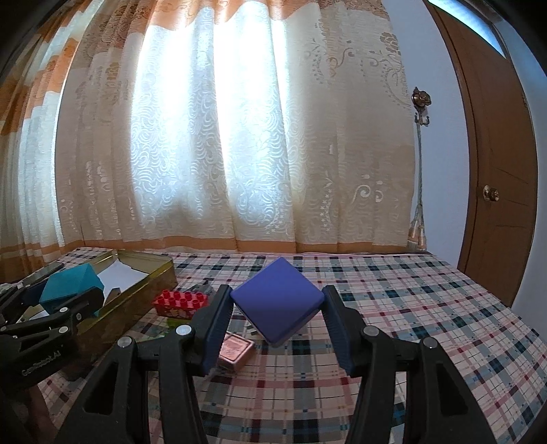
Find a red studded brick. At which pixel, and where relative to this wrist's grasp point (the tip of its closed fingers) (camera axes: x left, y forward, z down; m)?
(181, 302), offset (0.109, 0.086, 0.041)

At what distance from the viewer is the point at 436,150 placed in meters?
0.462

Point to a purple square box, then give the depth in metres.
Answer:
[277,304], 0.104 metres

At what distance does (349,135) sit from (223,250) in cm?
40.9

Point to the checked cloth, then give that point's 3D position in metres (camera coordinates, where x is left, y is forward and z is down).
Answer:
(427, 307), at (-0.243, 0.258, 0.117)

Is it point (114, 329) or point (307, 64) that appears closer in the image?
point (114, 329)

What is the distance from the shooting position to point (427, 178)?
0.486 m

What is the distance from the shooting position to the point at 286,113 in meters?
0.415

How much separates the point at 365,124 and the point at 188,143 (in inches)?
16.30

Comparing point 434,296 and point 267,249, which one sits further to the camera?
point 267,249

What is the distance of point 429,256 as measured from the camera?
0.454 metres

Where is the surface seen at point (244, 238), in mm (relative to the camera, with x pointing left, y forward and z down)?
(77, 512, 9)

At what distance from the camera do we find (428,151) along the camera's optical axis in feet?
1.528

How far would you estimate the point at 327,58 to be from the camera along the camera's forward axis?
350mm

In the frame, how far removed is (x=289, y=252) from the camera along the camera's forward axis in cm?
50.8

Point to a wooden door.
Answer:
(495, 154)

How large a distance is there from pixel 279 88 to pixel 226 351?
1.645 feet

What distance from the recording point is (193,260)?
46.9 centimetres

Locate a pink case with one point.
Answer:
(236, 352)

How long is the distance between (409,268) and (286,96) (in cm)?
47.7

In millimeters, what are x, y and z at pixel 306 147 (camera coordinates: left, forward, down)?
(-67, 435, -194)

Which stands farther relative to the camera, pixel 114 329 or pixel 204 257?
pixel 204 257
